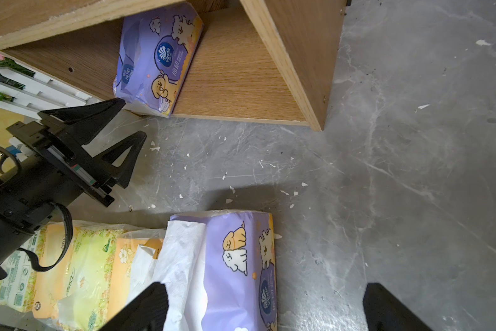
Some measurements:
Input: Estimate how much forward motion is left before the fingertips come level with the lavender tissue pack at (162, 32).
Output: Approx. 24.8 cm
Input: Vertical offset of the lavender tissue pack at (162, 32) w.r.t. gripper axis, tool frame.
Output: 11.7 cm up
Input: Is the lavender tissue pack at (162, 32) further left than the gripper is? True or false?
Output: True
